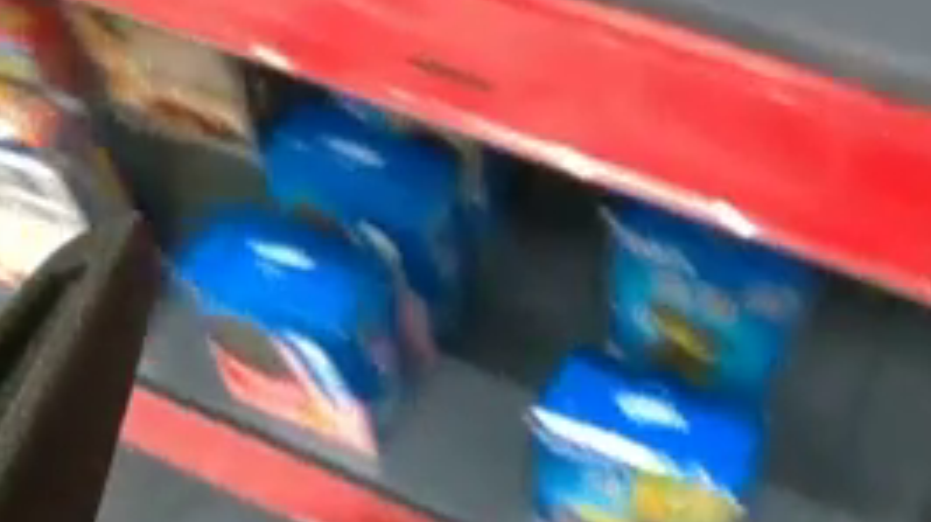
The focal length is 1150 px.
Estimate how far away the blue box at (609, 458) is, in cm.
52.2
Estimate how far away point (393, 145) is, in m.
0.62
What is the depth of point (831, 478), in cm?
63.5
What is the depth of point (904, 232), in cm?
25.9
